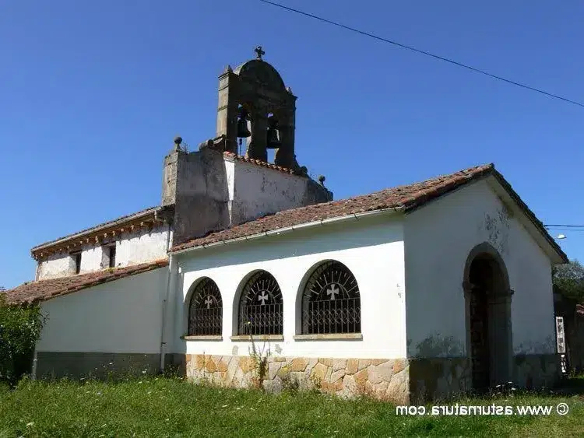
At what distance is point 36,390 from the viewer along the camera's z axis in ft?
36.7

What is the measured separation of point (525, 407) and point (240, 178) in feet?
31.9

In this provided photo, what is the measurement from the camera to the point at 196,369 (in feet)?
46.2

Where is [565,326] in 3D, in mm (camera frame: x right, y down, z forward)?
(8563, 3362, 18531)

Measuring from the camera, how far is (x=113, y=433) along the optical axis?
7703mm

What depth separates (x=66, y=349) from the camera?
13.2 metres

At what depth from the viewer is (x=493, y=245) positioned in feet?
41.3

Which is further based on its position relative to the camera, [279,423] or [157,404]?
[157,404]

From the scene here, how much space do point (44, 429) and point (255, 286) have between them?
6309 millimetres

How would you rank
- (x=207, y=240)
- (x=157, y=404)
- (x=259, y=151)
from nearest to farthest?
(x=157, y=404) < (x=207, y=240) < (x=259, y=151)

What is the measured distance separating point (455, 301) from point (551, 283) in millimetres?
4484

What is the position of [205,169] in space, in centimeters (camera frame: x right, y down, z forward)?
(-238, -138, 1636)

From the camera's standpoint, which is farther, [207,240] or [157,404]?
[207,240]

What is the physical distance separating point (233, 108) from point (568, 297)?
39.6 feet

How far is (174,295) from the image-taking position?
15.2 metres

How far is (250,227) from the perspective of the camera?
46.5 feet

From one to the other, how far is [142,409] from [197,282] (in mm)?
5374

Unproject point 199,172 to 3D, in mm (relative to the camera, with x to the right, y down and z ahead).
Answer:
(-2522, -1277, 16188)

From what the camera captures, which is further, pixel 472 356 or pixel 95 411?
pixel 472 356

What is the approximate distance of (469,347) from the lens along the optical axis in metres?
11.4

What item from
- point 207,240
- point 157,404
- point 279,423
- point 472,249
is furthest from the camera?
point 207,240

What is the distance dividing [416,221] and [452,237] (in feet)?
3.88

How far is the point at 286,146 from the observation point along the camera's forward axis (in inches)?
723
